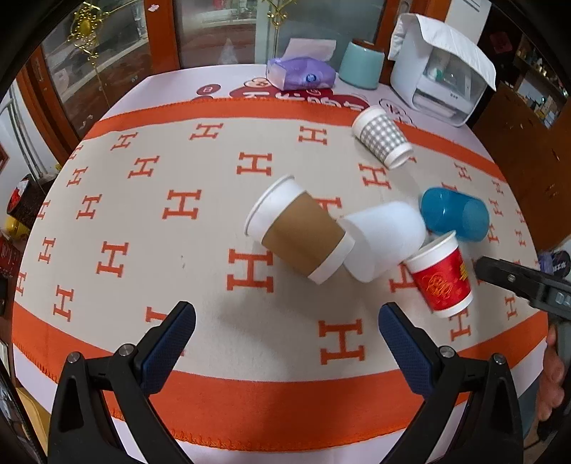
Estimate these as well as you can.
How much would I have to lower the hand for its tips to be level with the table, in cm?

7.5

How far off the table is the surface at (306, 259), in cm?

4.3

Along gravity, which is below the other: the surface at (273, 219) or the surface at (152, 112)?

surface at (152, 112)

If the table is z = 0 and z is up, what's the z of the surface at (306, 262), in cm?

4.1

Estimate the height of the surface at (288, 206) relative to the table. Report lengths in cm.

6.6

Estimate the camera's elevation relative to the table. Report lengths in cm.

20.7

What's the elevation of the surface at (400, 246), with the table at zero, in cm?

4.4

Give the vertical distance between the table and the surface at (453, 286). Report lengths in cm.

5.2

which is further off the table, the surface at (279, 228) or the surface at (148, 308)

surface at (279, 228)

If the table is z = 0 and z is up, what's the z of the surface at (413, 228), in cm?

4.9

